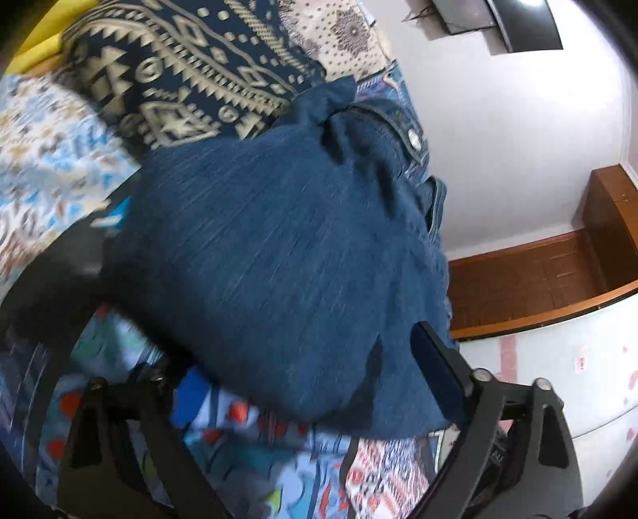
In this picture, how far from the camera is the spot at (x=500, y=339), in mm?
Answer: 1056mm
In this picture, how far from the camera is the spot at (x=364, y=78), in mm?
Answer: 379mm
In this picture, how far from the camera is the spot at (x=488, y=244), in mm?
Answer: 1975mm
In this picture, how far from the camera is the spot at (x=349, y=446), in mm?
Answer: 113mm
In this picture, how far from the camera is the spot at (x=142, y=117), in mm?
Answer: 73mm
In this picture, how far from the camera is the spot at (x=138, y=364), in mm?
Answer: 75mm
